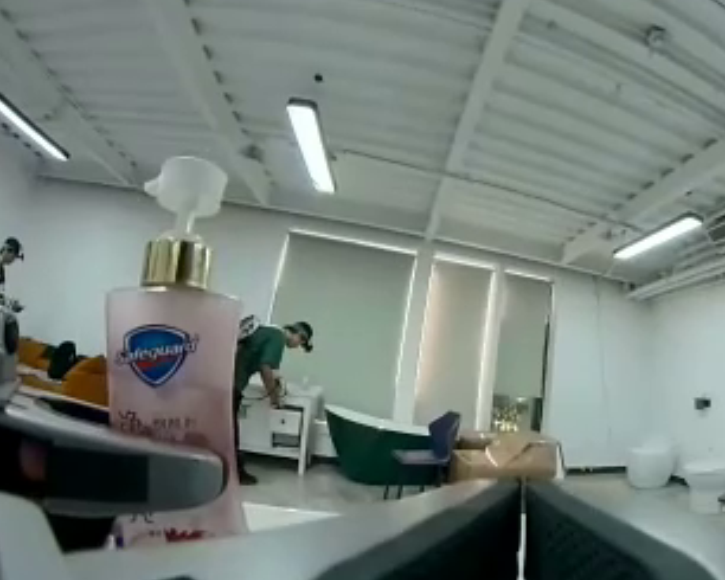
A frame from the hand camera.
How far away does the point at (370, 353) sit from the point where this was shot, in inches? 177
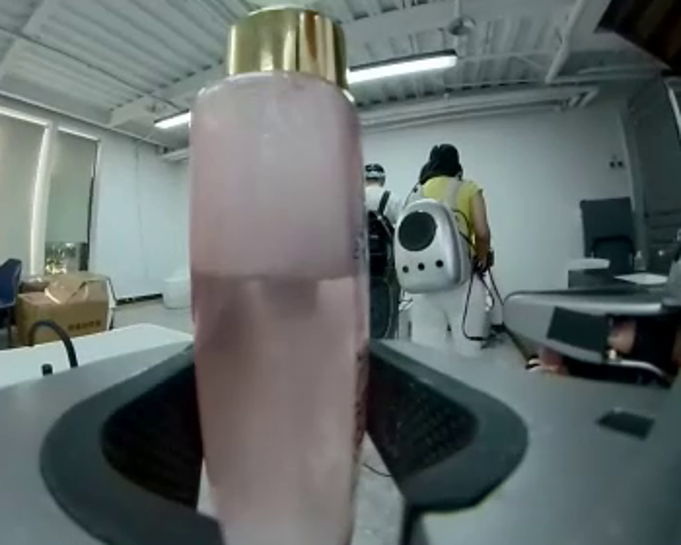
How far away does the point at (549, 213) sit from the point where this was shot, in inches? 130
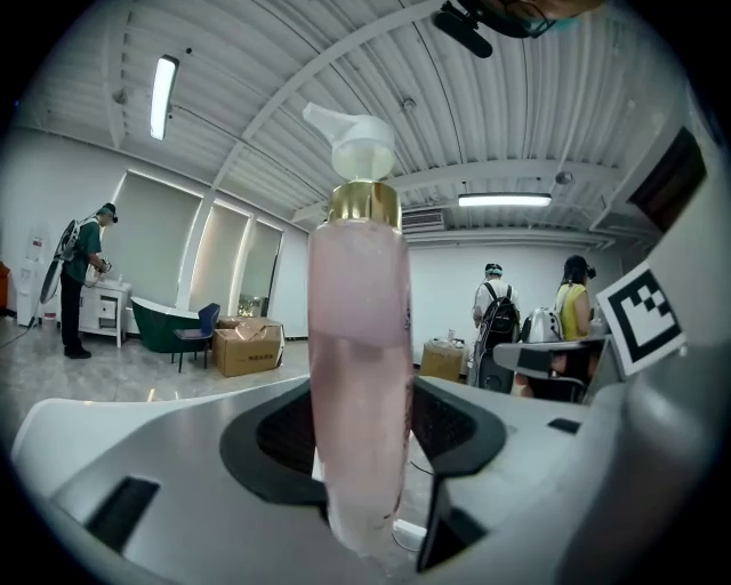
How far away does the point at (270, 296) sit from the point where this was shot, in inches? 148
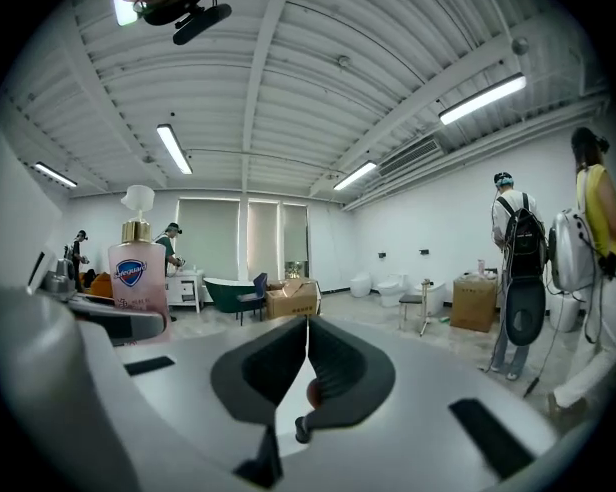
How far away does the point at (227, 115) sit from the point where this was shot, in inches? 61
